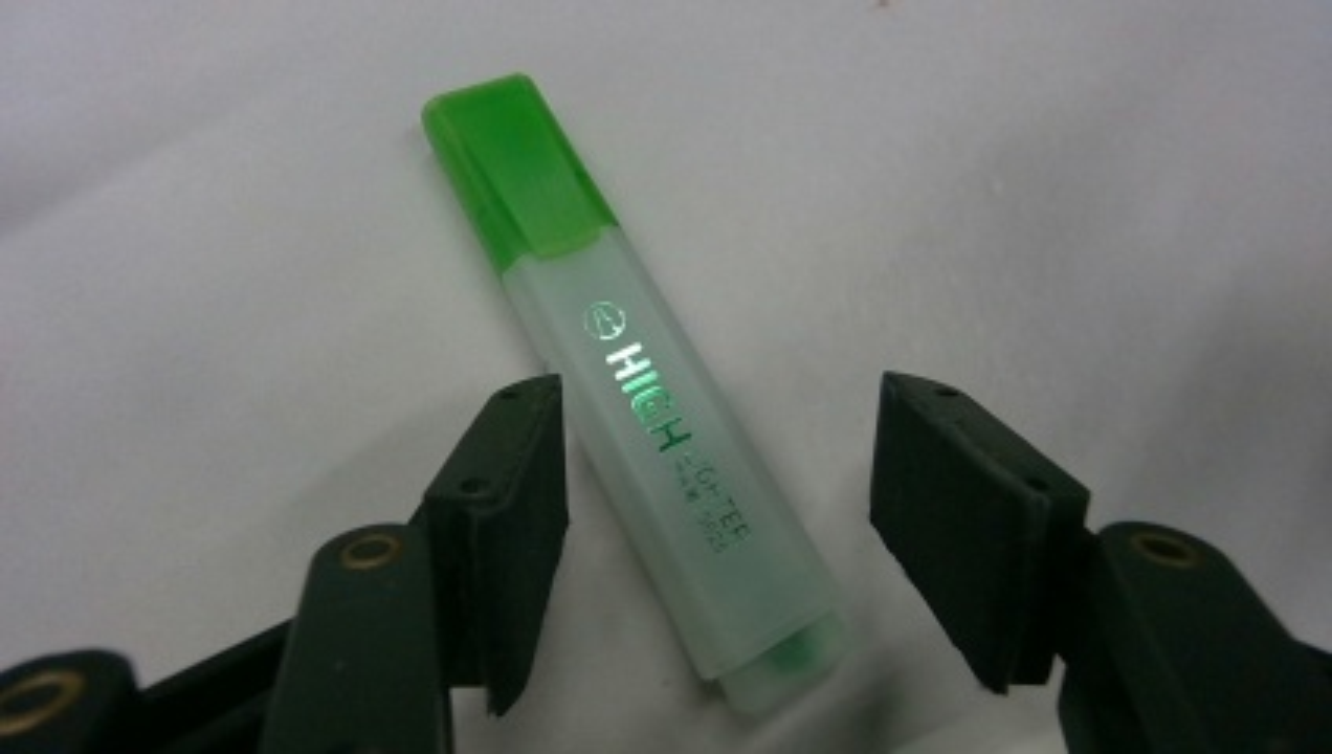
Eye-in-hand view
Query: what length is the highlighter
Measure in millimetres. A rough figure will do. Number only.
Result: 119
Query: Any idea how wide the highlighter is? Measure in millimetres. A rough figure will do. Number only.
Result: 23
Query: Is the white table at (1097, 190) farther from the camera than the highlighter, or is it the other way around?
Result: white table
